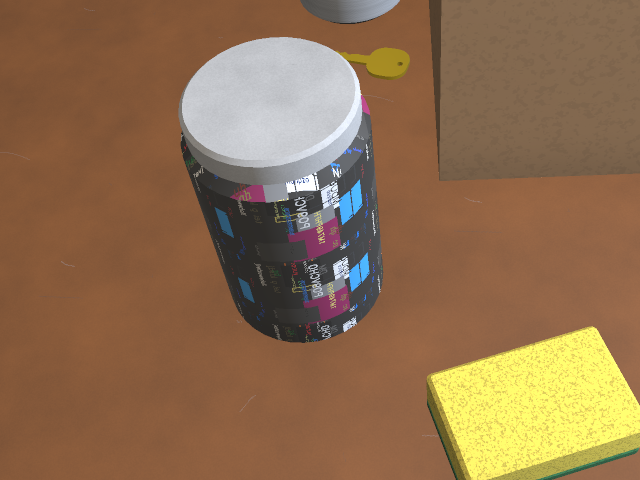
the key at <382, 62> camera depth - 56.7cm
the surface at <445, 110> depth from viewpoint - 45.6cm
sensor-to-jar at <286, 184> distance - 34.5cm
